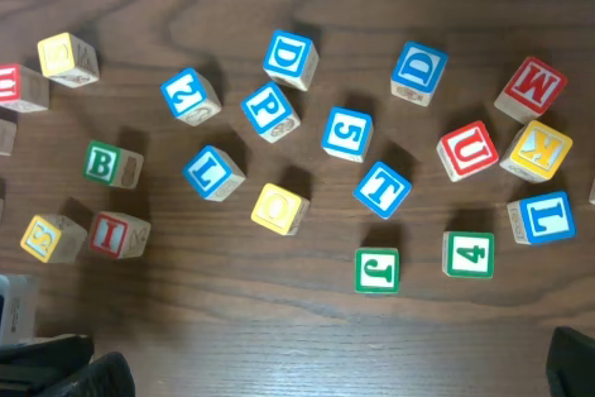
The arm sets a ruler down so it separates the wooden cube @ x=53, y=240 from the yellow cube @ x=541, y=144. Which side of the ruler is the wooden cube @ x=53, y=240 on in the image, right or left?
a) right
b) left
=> b) left
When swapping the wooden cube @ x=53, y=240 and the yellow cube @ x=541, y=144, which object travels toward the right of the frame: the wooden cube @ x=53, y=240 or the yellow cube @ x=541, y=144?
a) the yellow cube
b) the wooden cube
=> b) the wooden cube
